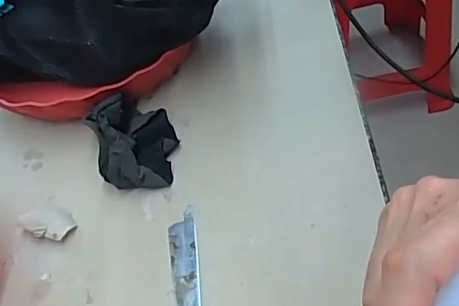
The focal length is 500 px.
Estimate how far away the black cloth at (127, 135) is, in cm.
42.0
